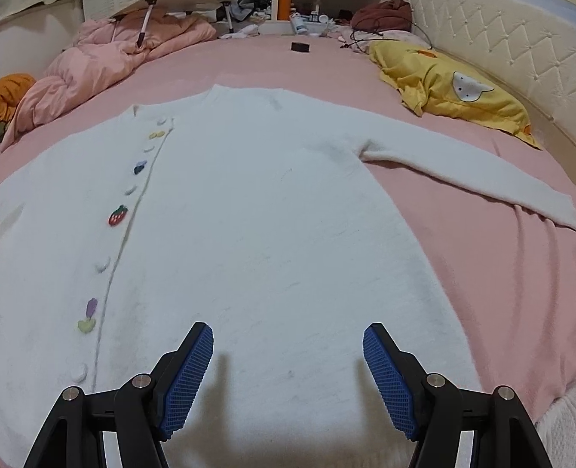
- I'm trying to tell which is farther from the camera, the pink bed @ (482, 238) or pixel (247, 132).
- Pixel (247, 132) is the farther one.
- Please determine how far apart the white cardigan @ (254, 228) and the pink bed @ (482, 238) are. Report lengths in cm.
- Approximately 22.7cm.
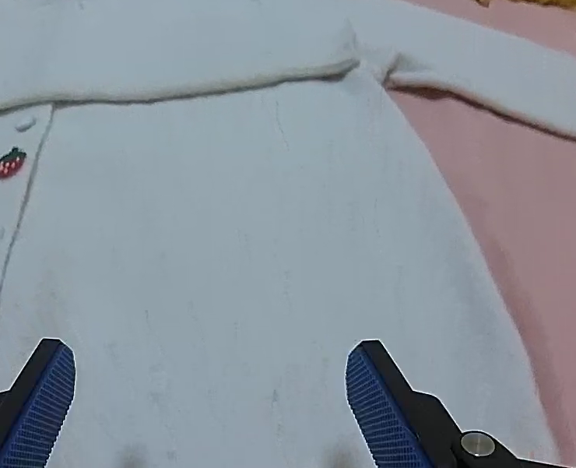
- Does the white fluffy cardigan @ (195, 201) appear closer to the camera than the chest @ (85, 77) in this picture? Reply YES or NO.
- YES
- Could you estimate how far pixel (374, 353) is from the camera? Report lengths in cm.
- 11.0cm, roughly.
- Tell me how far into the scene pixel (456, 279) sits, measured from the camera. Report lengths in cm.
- Estimated at 21.8cm.
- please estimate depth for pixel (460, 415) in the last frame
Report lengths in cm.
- The depth is 18.0cm.
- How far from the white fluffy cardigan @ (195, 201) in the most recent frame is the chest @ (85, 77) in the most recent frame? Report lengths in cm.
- My estimate is 14.8cm.
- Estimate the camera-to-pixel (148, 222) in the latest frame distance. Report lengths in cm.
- Estimated at 23.3cm.
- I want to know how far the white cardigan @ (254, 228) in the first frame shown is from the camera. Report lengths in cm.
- Maybe 20.2cm.
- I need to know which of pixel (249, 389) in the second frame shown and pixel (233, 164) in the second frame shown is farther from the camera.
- Pixel (233, 164) in the second frame shown.
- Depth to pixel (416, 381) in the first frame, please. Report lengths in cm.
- 6.8cm, roughly.
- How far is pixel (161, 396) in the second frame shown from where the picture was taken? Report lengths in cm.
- Pixel (161, 396) in the second frame shown sits about 18.0cm away.
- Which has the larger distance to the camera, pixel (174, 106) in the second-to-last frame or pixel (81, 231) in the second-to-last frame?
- That's pixel (174, 106) in the second-to-last frame.
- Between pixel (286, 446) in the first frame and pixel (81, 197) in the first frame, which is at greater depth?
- The farther one is pixel (81, 197) in the first frame.
